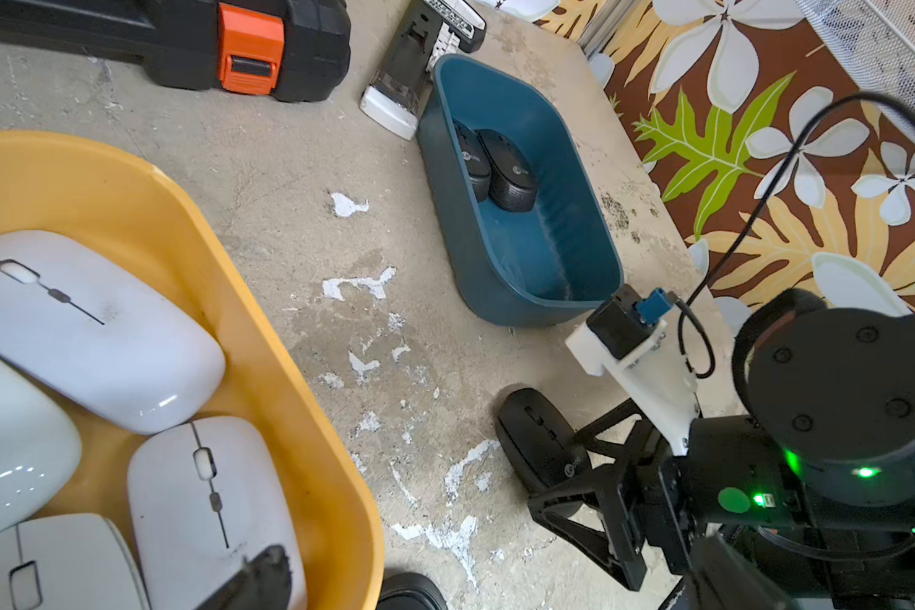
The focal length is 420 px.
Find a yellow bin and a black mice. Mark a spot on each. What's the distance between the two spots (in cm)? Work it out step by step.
Yellow bin: at (118, 205), depth ≈ 20.7 cm
Black mice: at (514, 185), depth ≈ 41.8 cm
Difference across the image ≈ 21.9 cm
Depth difference = 41.8 - 20.7 = 21.1 cm
Distance = √(difference across the image² + depth difference²) = √(21.9² + 21.1²) = 30.4 cm
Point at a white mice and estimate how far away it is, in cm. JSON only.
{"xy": [28, 290], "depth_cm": 18.1}
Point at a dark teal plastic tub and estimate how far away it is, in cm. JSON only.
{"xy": [535, 262], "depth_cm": 43.4}
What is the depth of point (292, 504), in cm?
22.5
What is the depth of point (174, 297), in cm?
23.2
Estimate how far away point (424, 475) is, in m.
0.28
